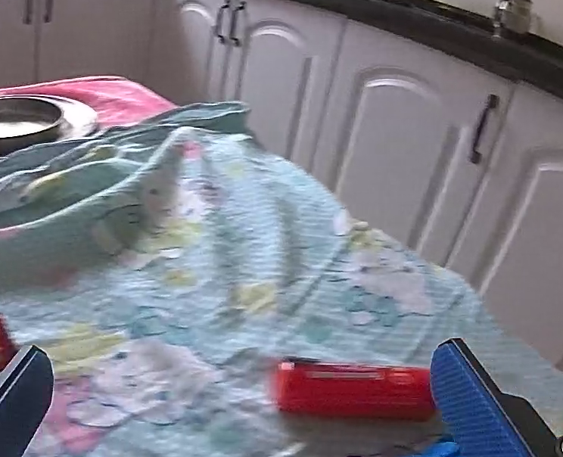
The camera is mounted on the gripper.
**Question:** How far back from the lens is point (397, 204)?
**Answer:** 953 mm from the camera.

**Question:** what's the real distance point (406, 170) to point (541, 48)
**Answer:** I get 630 mm.

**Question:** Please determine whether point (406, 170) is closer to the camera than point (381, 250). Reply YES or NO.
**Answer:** NO.

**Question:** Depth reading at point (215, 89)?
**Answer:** About 1331 mm from the camera.

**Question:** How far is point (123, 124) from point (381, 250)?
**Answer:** Just about 303 mm.

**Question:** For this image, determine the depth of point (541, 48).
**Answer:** Approximately 1081 mm.

